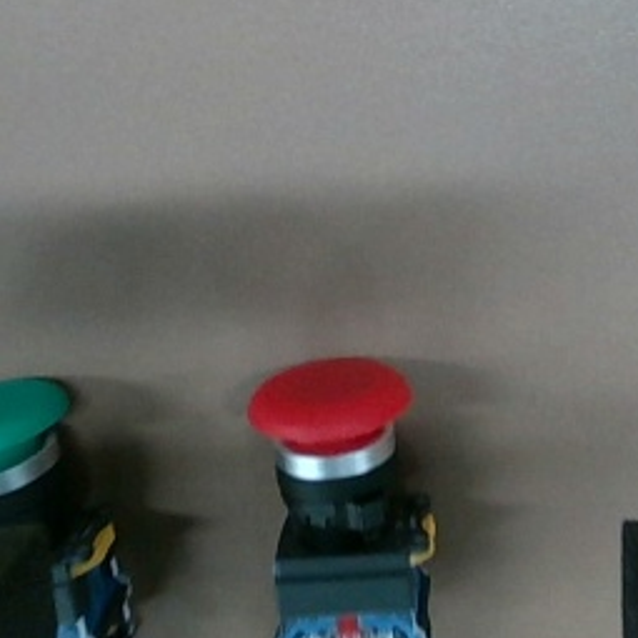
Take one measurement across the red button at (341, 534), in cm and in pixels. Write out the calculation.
Actual size ≈ 3.9 cm
Endpoints: (278, 542), (437, 523)
Size in the image = √((437 − 278)² + (542 − 523)²) = 160 px
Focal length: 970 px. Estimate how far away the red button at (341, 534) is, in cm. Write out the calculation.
Depth = focal length × actual size ÷ size in the image = 970 × 3.9 ÷ 160 = 23.6 cm
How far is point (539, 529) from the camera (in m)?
0.25
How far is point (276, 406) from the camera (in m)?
0.23
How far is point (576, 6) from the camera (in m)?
0.23
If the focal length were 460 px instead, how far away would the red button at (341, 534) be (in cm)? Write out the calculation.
Depth = focal length × actual size ÷ size in the image = 460 × 3.9 ÷ 160 = 11.2 cm
